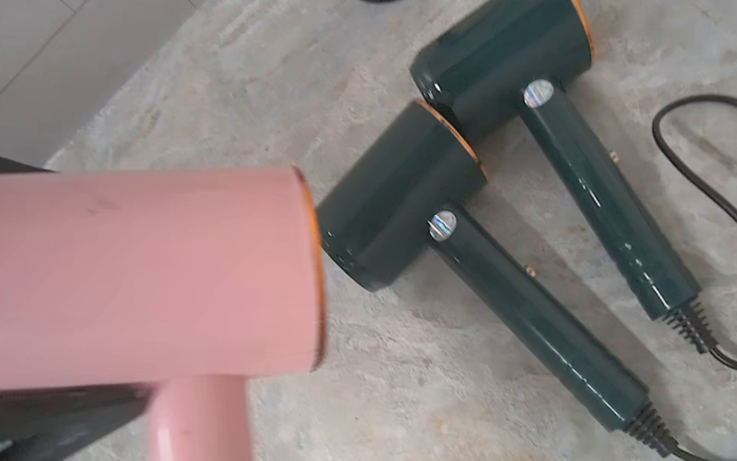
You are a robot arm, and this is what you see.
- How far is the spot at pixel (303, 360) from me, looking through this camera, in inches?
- approximately 6.6 in
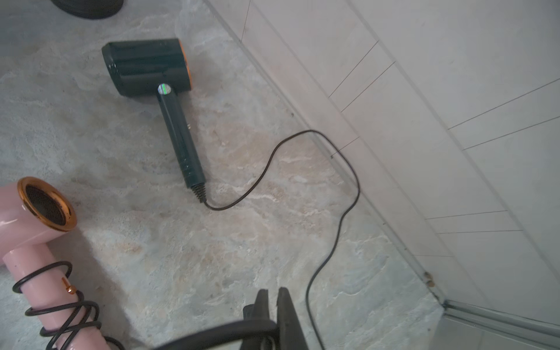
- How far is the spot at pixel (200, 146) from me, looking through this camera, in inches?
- approximately 14.6 in
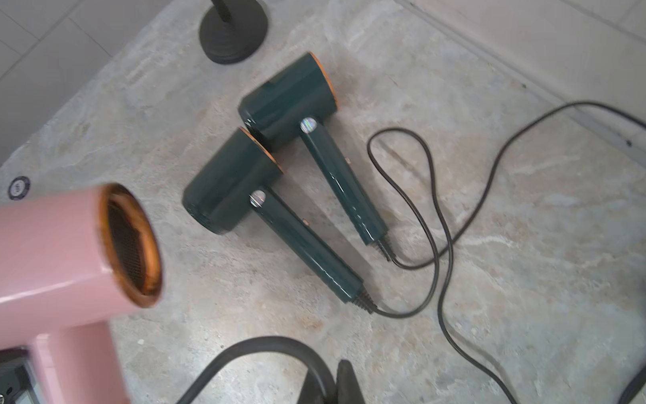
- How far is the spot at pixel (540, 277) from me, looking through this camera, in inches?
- approximately 11.3 in
